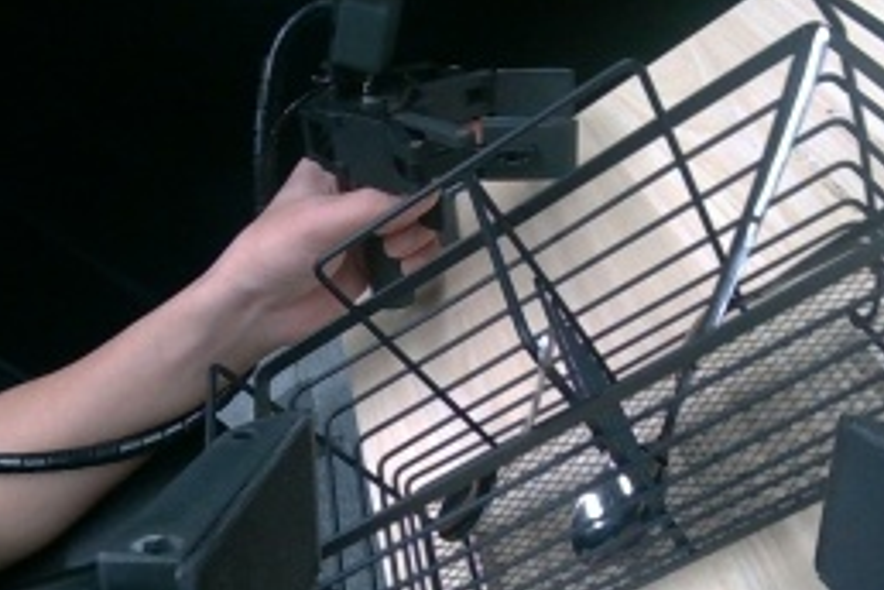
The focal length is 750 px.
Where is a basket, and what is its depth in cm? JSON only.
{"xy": [772, 303], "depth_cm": 16.3}
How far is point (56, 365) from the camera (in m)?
1.153
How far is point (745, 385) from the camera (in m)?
0.304
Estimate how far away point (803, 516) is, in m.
0.267
